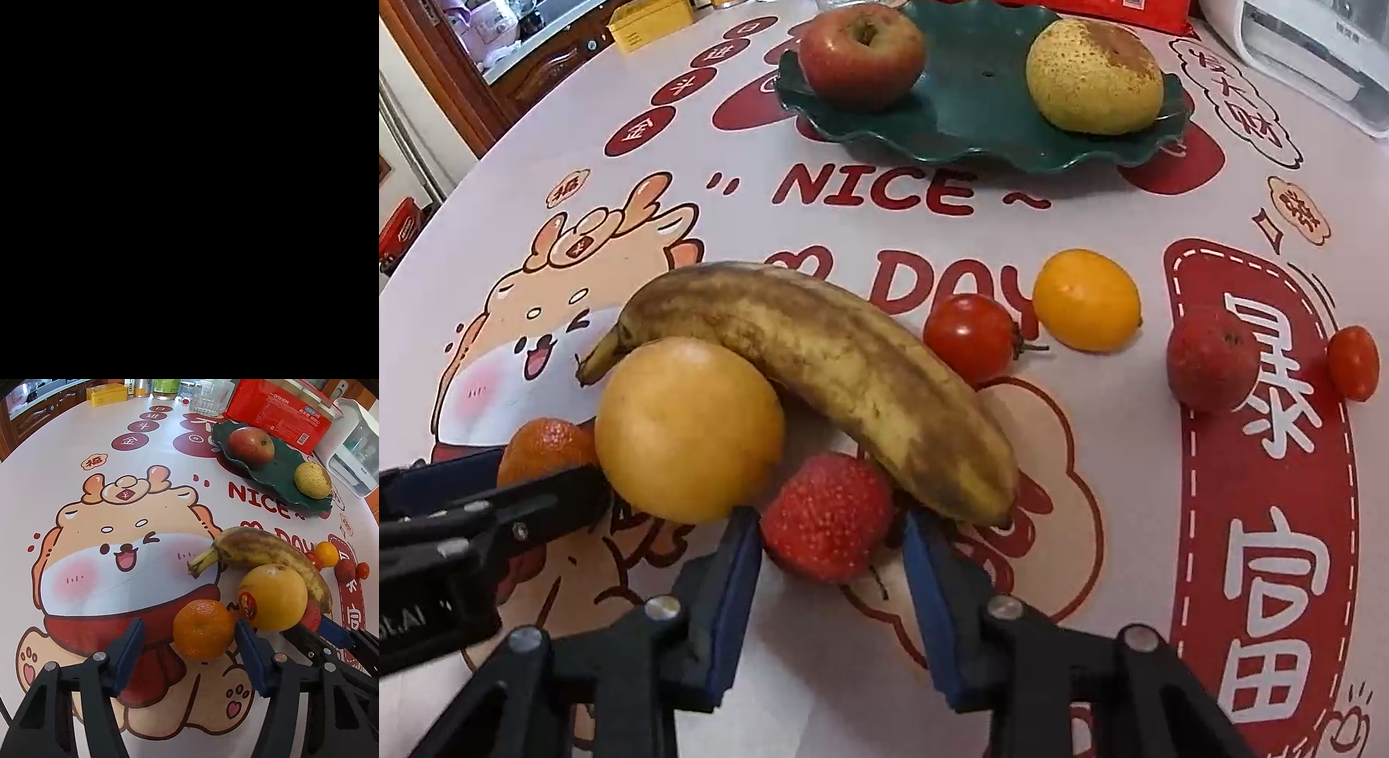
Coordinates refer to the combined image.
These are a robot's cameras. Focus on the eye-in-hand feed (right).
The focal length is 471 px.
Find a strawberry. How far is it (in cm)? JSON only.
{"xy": [827, 517], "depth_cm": 10.7}
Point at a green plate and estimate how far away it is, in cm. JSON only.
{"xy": [984, 127], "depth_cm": 19.8}
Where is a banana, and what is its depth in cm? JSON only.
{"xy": [821, 371], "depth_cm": 12.3}
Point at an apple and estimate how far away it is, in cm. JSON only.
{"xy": [862, 48], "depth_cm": 18.2}
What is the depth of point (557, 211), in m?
0.258
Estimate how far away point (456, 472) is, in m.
0.137
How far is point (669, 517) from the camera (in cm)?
11.8
